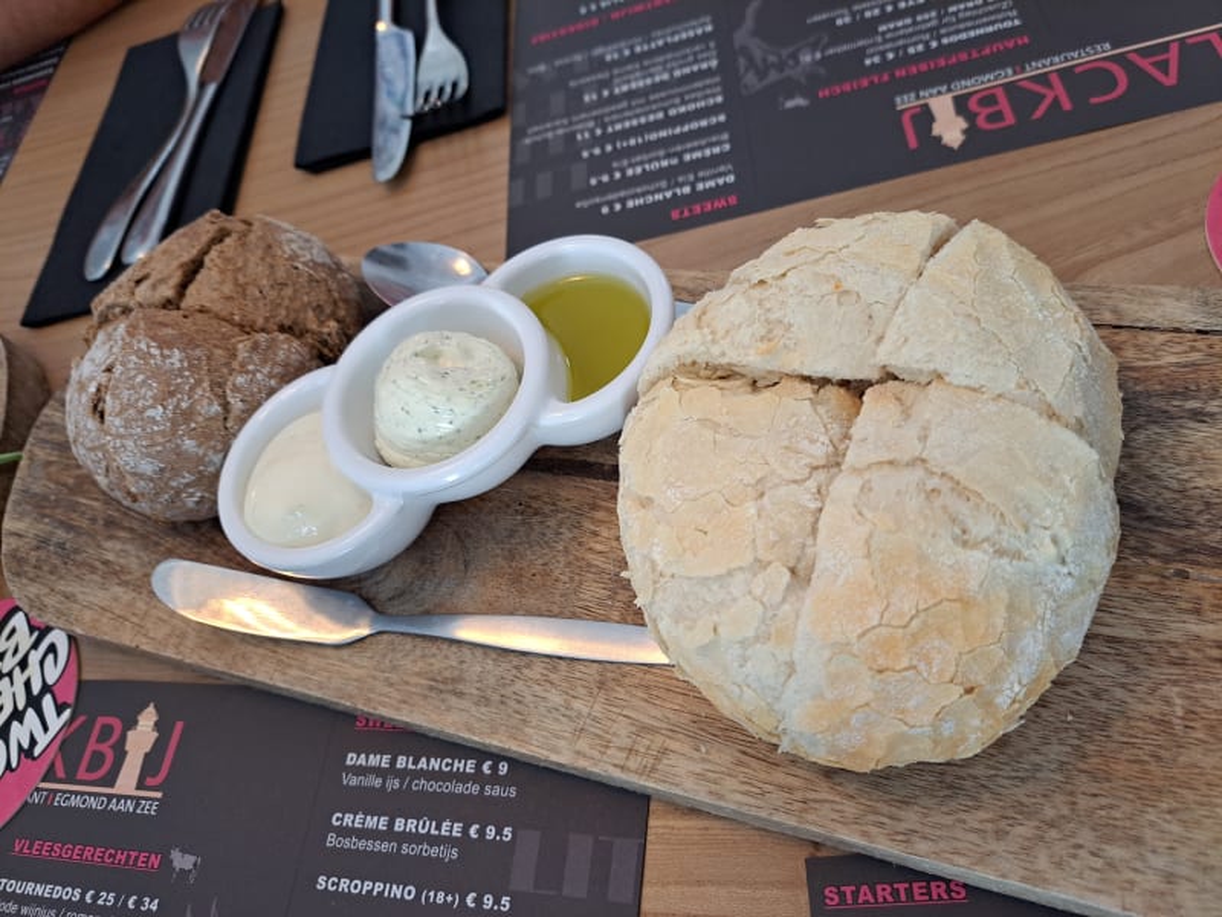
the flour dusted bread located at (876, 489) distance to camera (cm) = 22.1
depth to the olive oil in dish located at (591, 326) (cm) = 31.8
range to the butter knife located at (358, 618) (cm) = 29.7
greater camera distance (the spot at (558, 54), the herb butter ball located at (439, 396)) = spot at (558, 54)
